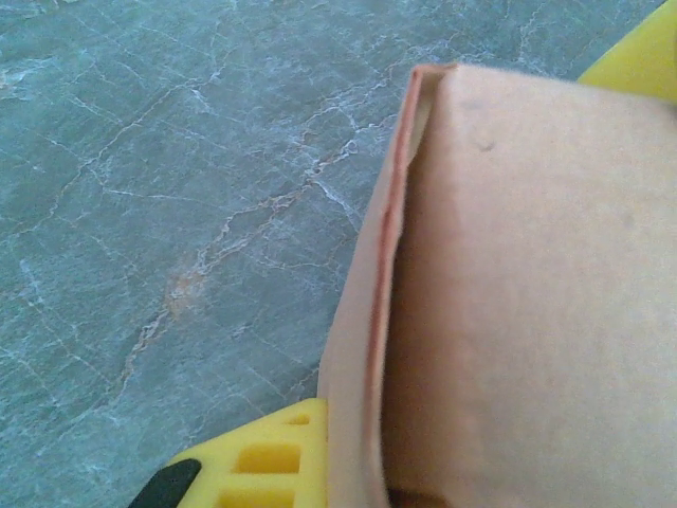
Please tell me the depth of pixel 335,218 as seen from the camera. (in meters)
The distance between the lens and pixel 335,218 is 0.150m.
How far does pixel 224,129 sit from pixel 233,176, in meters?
Pixel 233,176 and pixel 224,129 sit about 0.022m from each other.
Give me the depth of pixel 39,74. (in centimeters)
The distance from the camera to pixel 39,74 is 15.2cm.
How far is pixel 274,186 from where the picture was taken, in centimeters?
In camera coordinates, pixel 274,186 has a depth of 15.1cm.
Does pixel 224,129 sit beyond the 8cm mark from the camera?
yep
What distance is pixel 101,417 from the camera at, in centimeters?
Pixel 101,417 lies at roughly 10.7cm from the camera.
